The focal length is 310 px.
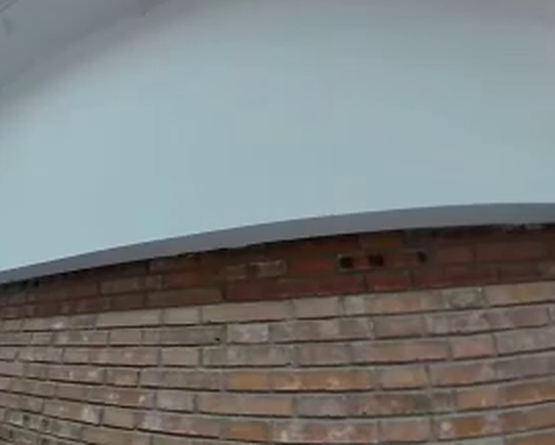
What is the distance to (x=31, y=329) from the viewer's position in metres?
0.810

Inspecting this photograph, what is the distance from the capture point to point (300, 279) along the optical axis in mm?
821

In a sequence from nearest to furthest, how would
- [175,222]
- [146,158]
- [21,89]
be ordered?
1. [175,222]
2. [146,158]
3. [21,89]

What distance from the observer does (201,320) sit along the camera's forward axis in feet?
2.554

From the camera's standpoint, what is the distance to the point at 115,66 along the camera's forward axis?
1.382 meters

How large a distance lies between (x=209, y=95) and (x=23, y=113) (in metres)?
1.212

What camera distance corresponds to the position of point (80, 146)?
1079mm

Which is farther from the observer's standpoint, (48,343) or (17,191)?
(17,191)

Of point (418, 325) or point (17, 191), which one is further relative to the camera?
point (17, 191)

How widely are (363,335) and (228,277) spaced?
380 mm

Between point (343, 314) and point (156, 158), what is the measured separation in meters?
0.715

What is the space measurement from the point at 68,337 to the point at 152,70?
115.2cm

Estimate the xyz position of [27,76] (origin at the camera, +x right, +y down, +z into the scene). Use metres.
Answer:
(-1.602, -1.148, 1.697)

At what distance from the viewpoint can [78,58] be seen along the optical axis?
157.7 cm

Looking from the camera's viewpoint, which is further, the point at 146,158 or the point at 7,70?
the point at 7,70

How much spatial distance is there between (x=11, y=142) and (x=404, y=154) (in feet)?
5.704

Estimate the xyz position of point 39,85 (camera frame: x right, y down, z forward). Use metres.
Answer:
(-1.353, -0.952, 1.544)

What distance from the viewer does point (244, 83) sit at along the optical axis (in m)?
1.096

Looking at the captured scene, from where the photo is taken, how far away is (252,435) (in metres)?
0.612

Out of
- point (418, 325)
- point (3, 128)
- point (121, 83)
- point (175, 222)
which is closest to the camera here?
point (418, 325)

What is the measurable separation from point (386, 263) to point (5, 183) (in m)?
1.534

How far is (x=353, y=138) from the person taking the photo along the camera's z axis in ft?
2.924

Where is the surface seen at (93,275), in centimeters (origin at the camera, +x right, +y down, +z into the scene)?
(-60.6, 15.8, 89.7)
